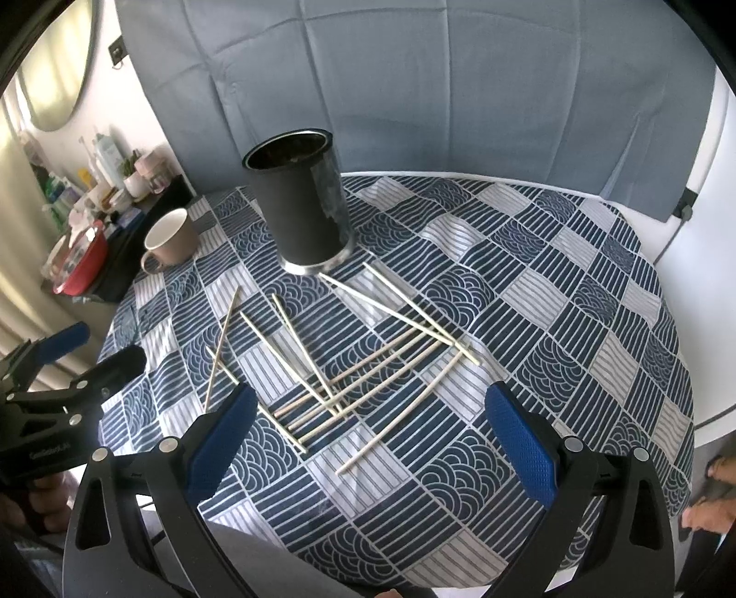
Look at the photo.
**Question:** What's the distance to the diagonal stick at [399, 417] from the camera position in cm?
**Answer:** 26.2

**Question:** What's the distance to pixel [166, 127] from the camera position in cm?
**Answer:** 40.6

**Question:** What's the distance to pixel [239, 286] from the camera position in cm?
**Answer:** 38.2

**Question:** What's the distance to pixel [222, 433] from the camera position in cm?
**Answer:** 8.1

**Question:** What's the distance to pixel [294, 79] from the camera position in cm?
**Answer:** 33.9

